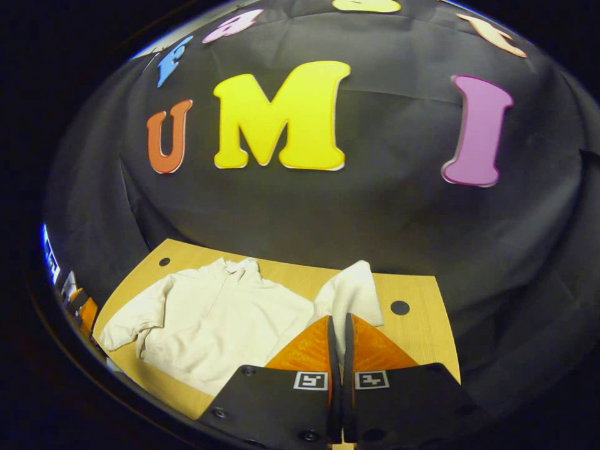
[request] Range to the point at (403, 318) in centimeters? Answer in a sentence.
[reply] The z-distance from the camera to the point at (403, 318) is 41.3 cm.
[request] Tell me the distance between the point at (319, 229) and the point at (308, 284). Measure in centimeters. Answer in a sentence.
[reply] The direct distance between the point at (319, 229) and the point at (308, 284) works out to 19.3 cm.
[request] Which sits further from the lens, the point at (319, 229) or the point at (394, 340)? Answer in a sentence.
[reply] Of the point at (394, 340) and the point at (319, 229), the one sitting further away is the point at (319, 229).
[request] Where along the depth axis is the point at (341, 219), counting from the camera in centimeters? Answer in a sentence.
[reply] The estimated depth of the point at (341, 219) from the camera is 49.5 cm.
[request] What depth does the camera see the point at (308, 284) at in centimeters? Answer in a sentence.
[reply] The z-distance from the camera to the point at (308, 284) is 57.2 cm.
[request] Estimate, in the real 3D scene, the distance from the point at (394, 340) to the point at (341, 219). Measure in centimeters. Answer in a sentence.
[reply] A straight line from the point at (394, 340) to the point at (341, 219) would be 37.0 cm long.
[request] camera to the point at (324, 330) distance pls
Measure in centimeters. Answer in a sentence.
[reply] The range from the camera to the point at (324, 330) is 11.2 cm.
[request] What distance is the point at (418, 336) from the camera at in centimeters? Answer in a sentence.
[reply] The camera depth at the point at (418, 336) is 35.2 cm.
